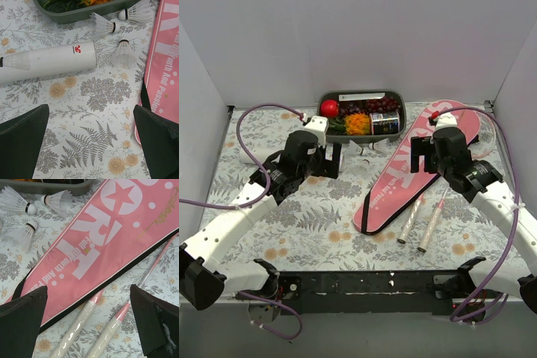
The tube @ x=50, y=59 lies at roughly 324 mm from the camera.
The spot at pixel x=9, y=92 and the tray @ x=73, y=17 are 251 mm apart.
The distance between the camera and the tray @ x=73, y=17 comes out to 366 mm.
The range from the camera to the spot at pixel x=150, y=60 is 375 mm.
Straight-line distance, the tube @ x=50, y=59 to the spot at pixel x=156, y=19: 302 mm.
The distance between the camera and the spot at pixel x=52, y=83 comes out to 381 mm.
